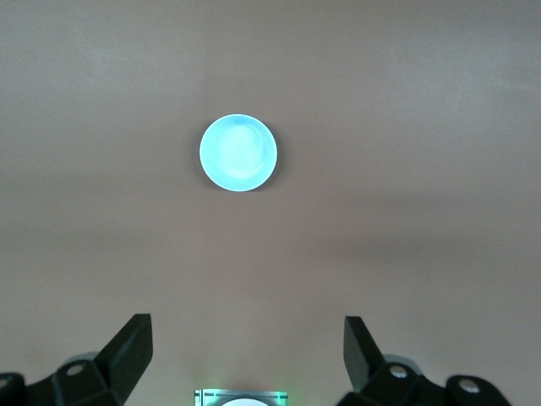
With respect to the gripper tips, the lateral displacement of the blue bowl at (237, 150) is 44 millimetres to the left.
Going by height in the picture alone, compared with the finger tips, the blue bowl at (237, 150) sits higher.
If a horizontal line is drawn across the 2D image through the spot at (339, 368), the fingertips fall above it.
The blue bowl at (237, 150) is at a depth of 549 millimetres.
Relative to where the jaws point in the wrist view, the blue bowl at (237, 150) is 105 millimetres up.
